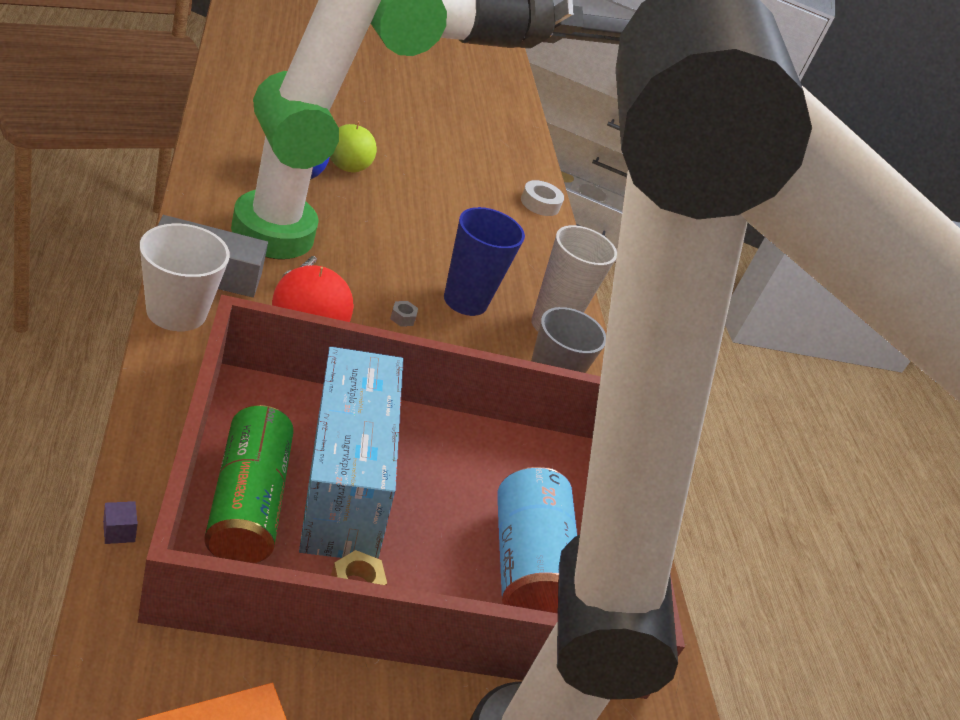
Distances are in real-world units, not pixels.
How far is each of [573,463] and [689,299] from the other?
0.567m

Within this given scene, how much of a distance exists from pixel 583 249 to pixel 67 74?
129.7cm

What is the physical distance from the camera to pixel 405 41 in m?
1.001

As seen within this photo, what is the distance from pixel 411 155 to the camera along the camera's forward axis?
136.7 cm

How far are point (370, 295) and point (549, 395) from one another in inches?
9.54

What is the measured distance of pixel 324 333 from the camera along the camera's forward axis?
37.21 inches

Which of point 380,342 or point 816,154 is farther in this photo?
point 380,342

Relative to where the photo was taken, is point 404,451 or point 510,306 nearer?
point 404,451

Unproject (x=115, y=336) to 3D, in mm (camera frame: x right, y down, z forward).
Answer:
(-758, -49, 2137)

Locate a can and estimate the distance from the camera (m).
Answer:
(533, 536), 0.833 m

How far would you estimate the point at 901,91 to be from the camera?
2.870m

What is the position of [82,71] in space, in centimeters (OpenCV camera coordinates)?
(-77.0, -55.8, 199.0)

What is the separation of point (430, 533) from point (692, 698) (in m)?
0.255

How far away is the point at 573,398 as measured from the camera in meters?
1.004

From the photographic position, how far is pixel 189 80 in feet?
6.836

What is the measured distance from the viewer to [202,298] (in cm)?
96.3

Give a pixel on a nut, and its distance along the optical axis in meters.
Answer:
(404, 313), 1.107 meters

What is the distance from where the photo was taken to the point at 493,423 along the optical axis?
101.5 centimetres
